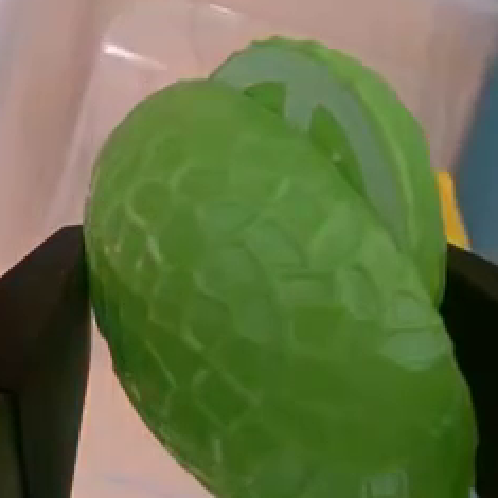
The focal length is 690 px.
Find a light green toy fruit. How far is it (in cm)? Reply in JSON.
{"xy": [270, 323], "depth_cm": 7.8}
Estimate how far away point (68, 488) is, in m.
0.089
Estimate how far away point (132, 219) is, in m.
0.091
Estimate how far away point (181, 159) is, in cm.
9.1
